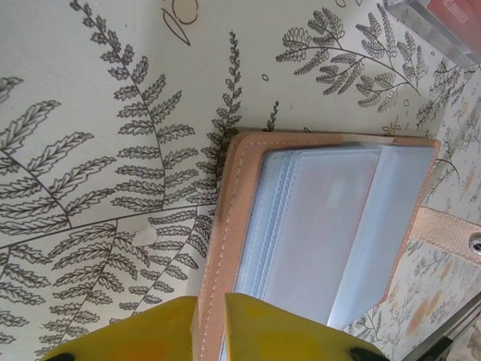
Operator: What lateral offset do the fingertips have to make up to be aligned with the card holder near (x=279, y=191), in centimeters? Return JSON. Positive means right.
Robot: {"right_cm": 2.1}
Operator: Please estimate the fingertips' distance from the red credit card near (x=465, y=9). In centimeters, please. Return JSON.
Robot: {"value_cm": 15.0}
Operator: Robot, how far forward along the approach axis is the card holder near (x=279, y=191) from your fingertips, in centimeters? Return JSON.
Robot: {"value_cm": 2.8}
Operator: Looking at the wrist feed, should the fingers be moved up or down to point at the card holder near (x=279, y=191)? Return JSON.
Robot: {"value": "up"}
